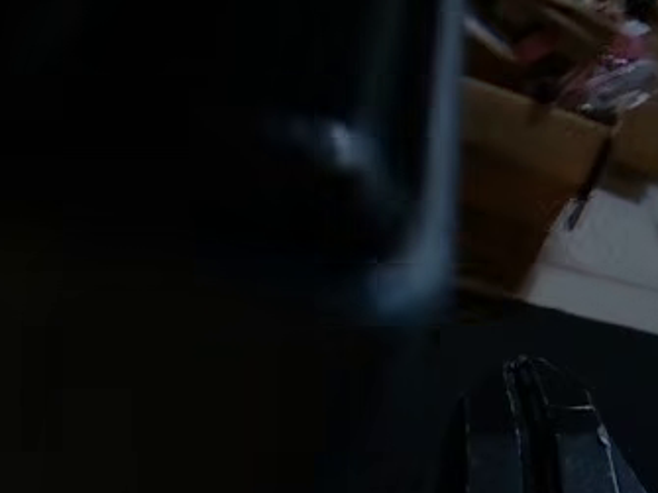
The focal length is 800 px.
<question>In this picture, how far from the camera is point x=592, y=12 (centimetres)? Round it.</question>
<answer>91 centimetres</answer>
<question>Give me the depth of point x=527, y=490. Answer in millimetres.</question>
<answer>77 millimetres</answer>
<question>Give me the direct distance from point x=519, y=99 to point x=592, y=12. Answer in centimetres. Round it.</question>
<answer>15 centimetres</answer>
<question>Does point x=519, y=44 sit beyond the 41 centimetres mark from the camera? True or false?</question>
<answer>true</answer>
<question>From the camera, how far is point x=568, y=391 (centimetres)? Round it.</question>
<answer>9 centimetres</answer>
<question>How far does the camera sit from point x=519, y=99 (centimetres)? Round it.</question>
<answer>89 centimetres</answer>
